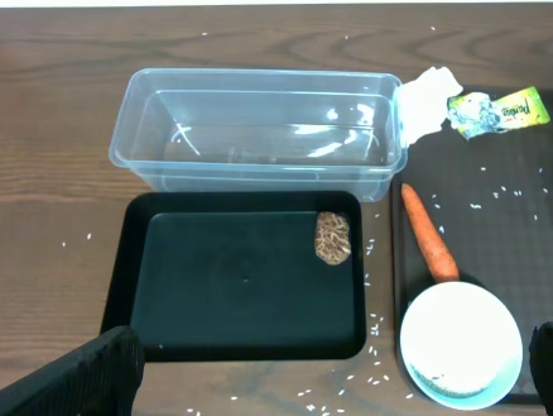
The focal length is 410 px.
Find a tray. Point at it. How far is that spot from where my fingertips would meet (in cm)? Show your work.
Where the fingertips would meet: at (333, 345), depth: about 9.5 cm
Tray: at (226, 293), depth: about 46.8 cm
Ahead = object depth - fingertip depth = 46.8 - 9.5 = 37.3 cm
Right of the fingertips: about -12.6 cm
Down from the fingertips: about 7.3 cm
Total distance = sqrt(ahead^2 + right^2 + down^2) = sqrt(37.3^2 + (-12.6)^2 + 7.3^2) = 40.0 cm
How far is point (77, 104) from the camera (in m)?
0.58
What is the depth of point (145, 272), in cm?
47.7
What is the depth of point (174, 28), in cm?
64.8
